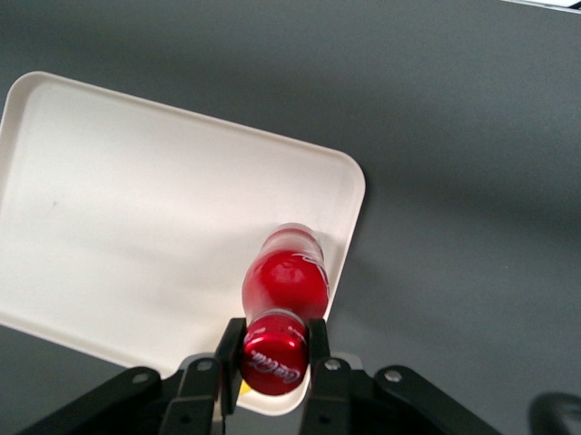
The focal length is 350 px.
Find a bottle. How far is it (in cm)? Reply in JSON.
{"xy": [285, 287], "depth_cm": 17.3}
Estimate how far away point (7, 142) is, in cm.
36.5
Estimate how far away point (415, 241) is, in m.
0.335
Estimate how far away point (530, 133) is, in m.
0.323
